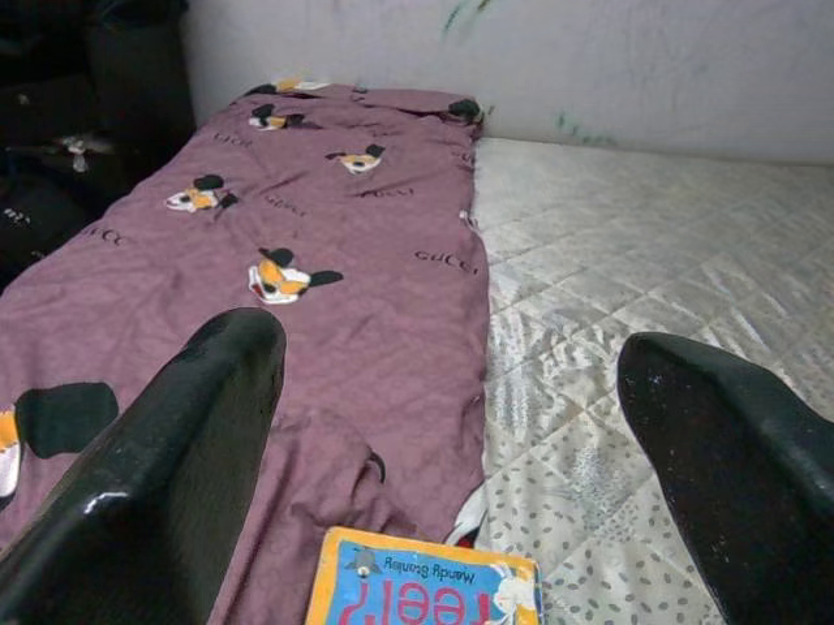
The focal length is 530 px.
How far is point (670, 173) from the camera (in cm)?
125.3
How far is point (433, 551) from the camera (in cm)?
40.3
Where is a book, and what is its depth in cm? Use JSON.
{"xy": [425, 594], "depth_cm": 38.0}
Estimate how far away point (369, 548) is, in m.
0.40
